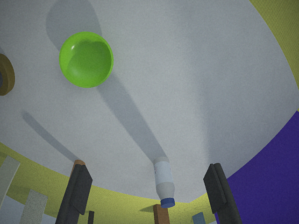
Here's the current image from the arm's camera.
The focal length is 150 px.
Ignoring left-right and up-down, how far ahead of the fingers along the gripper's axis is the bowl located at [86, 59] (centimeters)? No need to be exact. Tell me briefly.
Around 16 centimeters to go.
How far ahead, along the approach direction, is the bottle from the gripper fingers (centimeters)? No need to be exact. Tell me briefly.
11 centimeters along the approach axis.
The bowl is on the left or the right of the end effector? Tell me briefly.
My answer: left.
